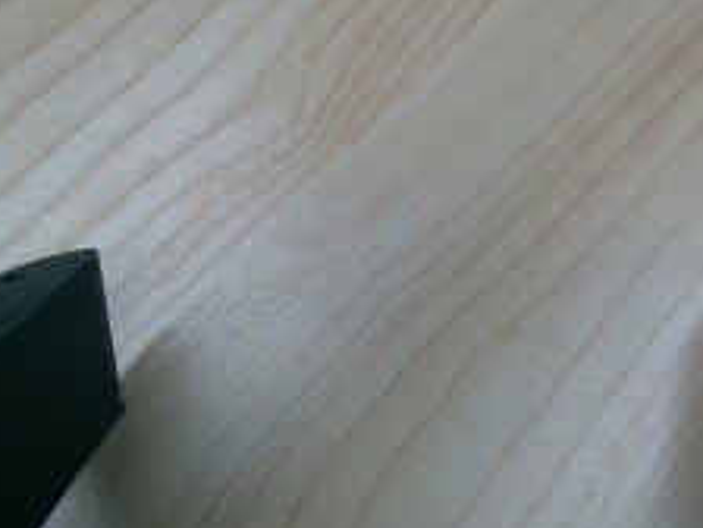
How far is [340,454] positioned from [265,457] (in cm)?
1.0

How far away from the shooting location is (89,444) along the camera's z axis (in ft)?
0.264

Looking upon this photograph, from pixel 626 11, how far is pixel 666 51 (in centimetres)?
1.1

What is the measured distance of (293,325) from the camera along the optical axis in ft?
0.328

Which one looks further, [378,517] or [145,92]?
[145,92]

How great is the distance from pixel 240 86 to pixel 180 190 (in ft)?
0.073

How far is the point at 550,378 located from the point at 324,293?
0.035 m

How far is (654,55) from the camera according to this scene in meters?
0.118

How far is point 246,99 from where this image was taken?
117 mm

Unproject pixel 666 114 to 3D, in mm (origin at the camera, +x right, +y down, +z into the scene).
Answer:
(54, -25, 112)

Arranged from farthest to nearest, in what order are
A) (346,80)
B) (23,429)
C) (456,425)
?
(346,80)
(456,425)
(23,429)

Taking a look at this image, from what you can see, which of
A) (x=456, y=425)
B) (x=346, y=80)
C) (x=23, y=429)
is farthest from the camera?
(x=346, y=80)

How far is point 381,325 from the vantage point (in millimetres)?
99

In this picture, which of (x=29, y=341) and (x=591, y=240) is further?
(x=591, y=240)

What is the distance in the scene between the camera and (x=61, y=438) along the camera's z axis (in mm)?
75

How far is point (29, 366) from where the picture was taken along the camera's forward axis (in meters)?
0.070

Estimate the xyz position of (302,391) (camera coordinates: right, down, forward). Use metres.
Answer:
(-0.007, 0.018, 0.096)

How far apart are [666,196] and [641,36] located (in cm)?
3.3

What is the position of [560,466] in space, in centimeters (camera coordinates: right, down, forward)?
(2.8, 2.7, 9.0)

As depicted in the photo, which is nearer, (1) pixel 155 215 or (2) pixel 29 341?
(2) pixel 29 341

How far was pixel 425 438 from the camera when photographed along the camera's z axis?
92 mm

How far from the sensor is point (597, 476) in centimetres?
8.9
